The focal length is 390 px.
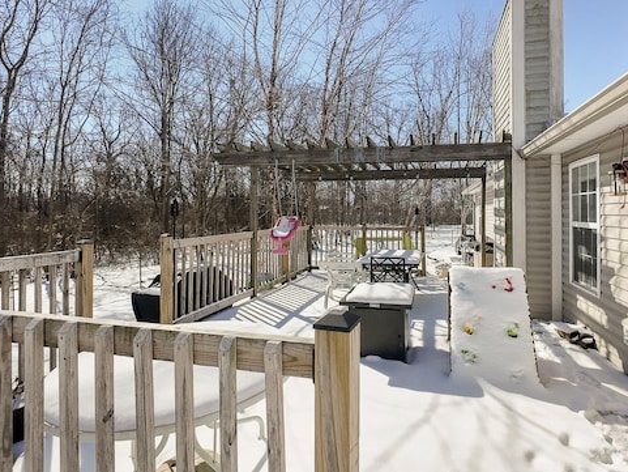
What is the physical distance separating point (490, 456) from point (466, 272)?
183 centimetres

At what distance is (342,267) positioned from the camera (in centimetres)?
603

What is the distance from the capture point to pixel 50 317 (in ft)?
5.01

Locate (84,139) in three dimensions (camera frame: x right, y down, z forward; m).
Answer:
(-6.67, -2.82, 11.89)

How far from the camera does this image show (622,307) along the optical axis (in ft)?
11.0

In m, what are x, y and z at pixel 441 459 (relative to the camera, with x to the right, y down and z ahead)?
(0.73, 1.27, 2.20)

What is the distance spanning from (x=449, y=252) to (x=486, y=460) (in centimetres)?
1179

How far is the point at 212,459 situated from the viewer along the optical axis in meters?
1.91

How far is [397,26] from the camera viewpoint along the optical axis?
37.5 ft

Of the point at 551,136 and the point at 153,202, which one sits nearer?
the point at 551,136

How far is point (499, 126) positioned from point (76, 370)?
6.93m

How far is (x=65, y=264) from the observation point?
3.19 metres

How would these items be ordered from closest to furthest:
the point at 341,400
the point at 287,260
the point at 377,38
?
the point at 341,400, the point at 287,260, the point at 377,38

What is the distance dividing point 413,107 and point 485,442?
14.9m

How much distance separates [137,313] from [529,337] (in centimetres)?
430

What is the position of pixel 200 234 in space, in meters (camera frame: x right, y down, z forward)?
(-3.46, -0.04, 12.30)

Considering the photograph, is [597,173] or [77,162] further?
[77,162]

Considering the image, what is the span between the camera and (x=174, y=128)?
12.2 metres

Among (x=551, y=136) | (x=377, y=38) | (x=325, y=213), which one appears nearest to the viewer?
(x=551, y=136)

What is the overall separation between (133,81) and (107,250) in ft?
17.0

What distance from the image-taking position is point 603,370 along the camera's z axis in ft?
11.0

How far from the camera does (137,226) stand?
523 inches

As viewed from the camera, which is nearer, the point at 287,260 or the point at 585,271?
the point at 585,271
